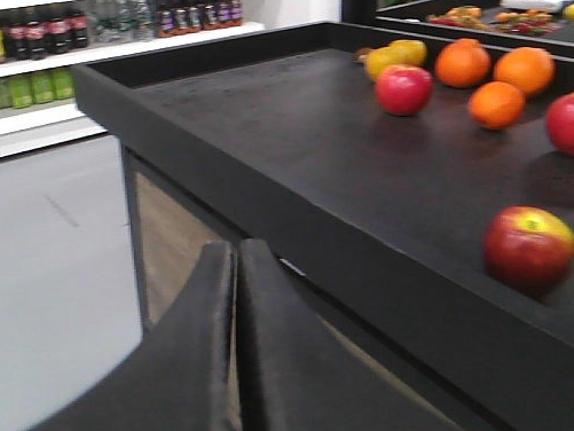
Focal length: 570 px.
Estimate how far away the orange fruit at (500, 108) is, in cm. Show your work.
Actual size ≈ 7.5 cm
Opposite edges: (479, 87), (514, 122)
Size in pixels = √((514 − 479)² + (122 − 87)²) = 49 px
Depth = focal length × actual size / size in pixels = 570 × 7.5 / 49 = 87.2 cm
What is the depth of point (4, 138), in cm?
264.8
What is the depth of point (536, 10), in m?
1.676
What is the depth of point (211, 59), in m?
1.363
